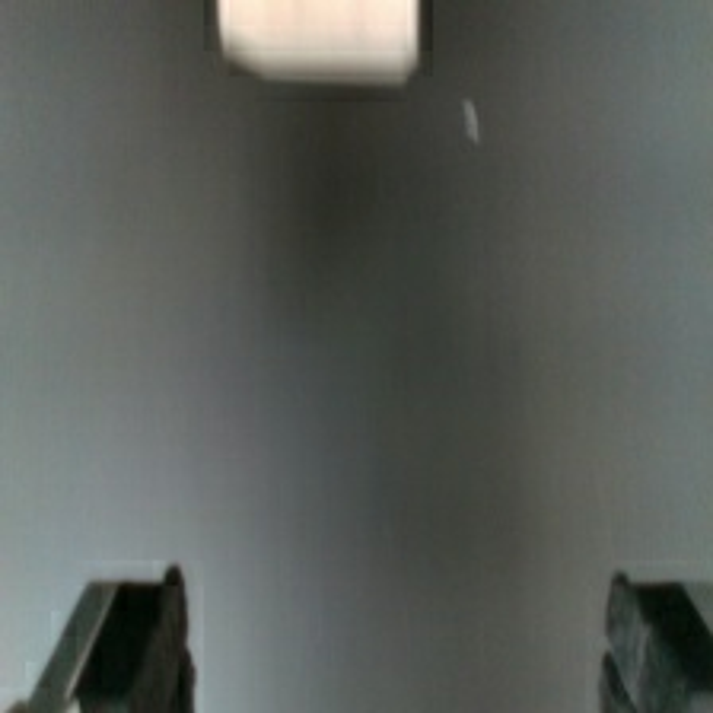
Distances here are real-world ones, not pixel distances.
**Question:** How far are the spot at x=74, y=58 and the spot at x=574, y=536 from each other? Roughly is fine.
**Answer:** 5 in

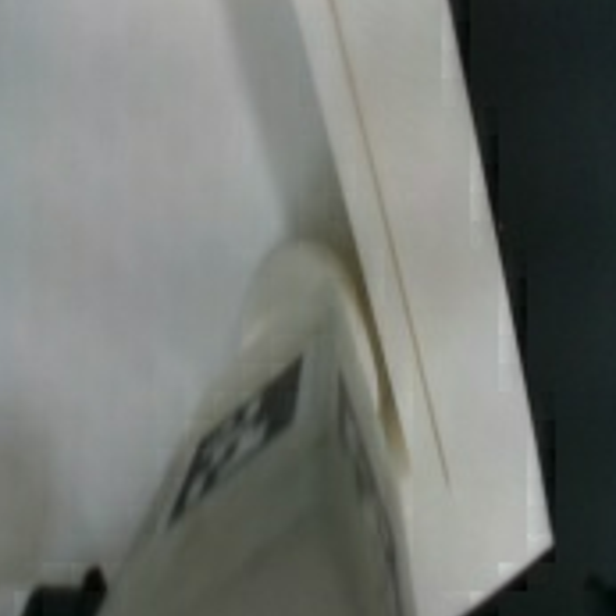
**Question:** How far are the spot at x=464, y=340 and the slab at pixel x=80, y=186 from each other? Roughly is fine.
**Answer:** 4 in

